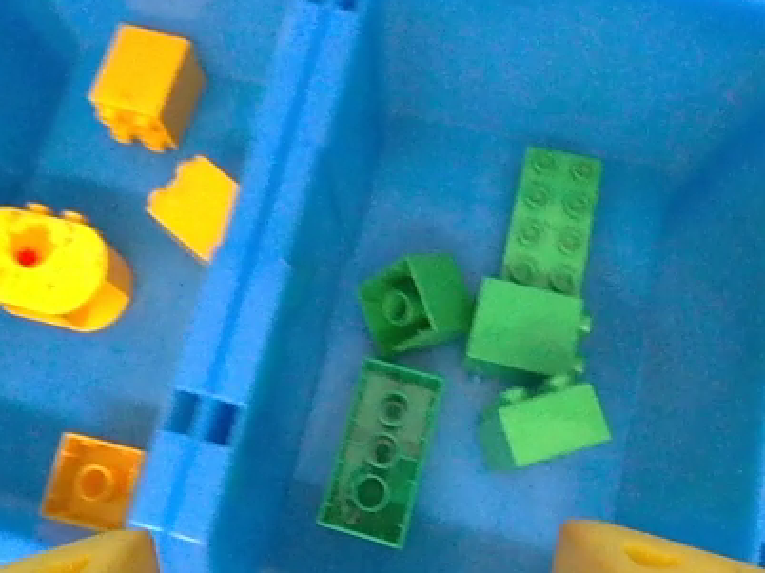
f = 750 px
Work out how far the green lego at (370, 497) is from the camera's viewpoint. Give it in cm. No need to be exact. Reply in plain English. The camera sees the green lego at (370, 497) at a depth of 28 centimeters.
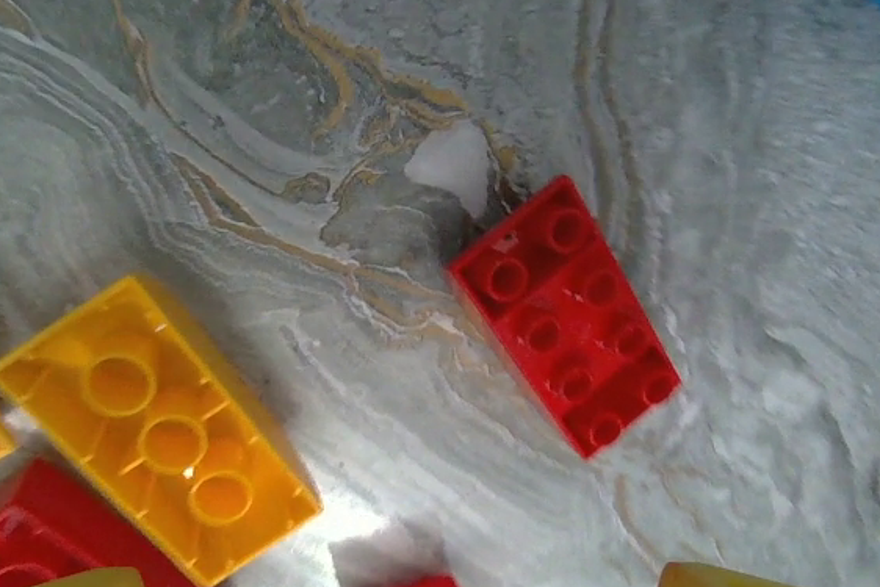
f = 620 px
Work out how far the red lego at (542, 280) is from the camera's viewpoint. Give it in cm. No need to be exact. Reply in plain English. The camera sees the red lego at (542, 280) at a depth of 13 centimeters.
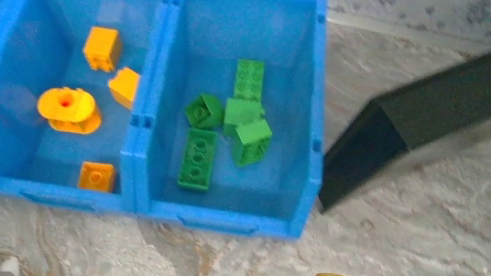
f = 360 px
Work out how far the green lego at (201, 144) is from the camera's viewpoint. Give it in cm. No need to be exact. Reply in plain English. The camera sees the green lego at (201, 144) at a depth of 40 centimeters.
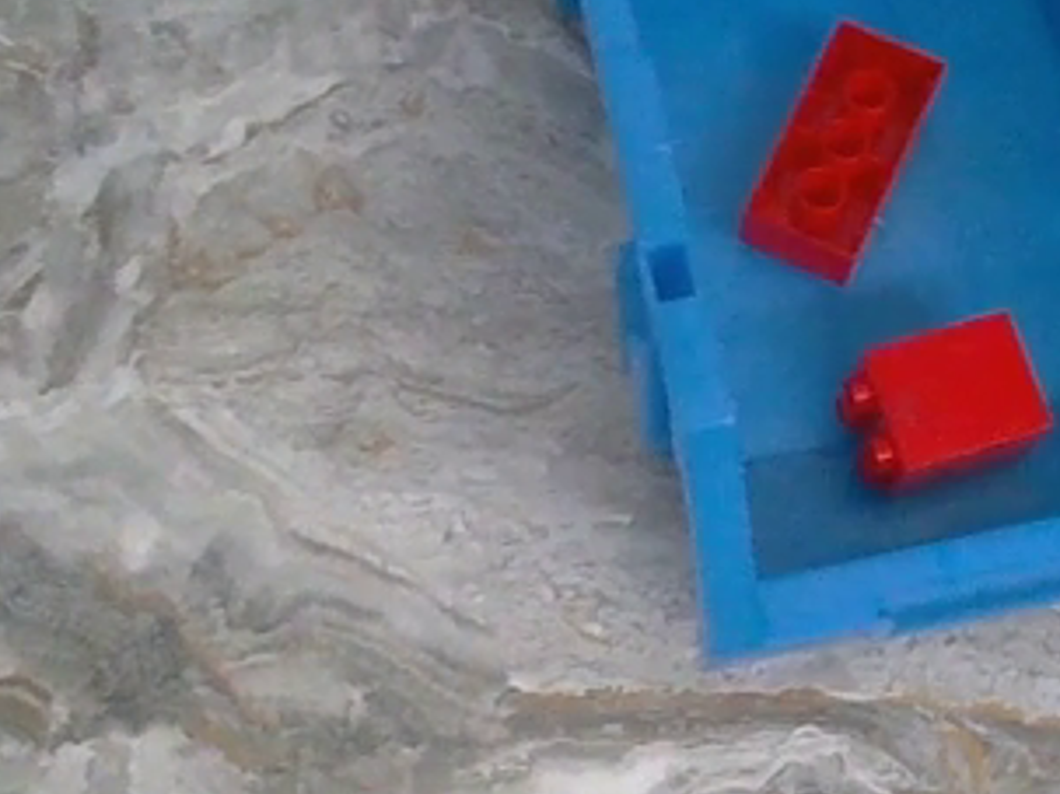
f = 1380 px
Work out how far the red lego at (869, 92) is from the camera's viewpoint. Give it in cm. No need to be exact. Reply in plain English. The camera sees the red lego at (869, 92) at a depth of 37 centimeters.
